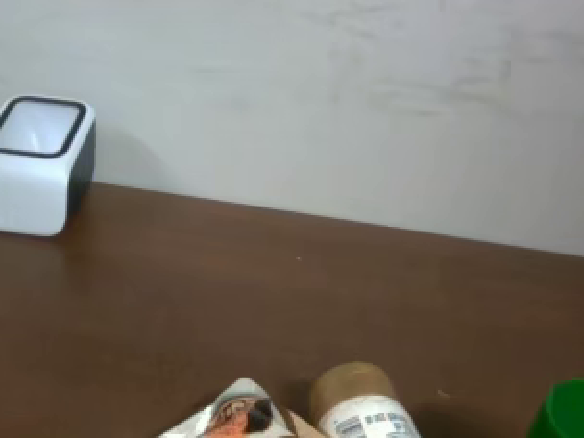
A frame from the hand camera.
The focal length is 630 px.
[request] What's the distance to the surface at (467, 72) from the camera position, in inches?
[reply] 22.6 in
[request] Please compute the straight-line distance between the surface at (327, 431) and the surface at (567, 72). Give it in inches.
[reply] 16.1 in
[request] Which has the larger depth value, the surface at (327, 431) or the surface at (540, 200)?
[reply] the surface at (540, 200)
[request] camera distance: the surface at (567, 72) less than the surface at (316, 310)? Return a boolean.
[reply] false
[request] What is the depth value of the surface at (417, 54), in inches?
[reply] 22.5 in
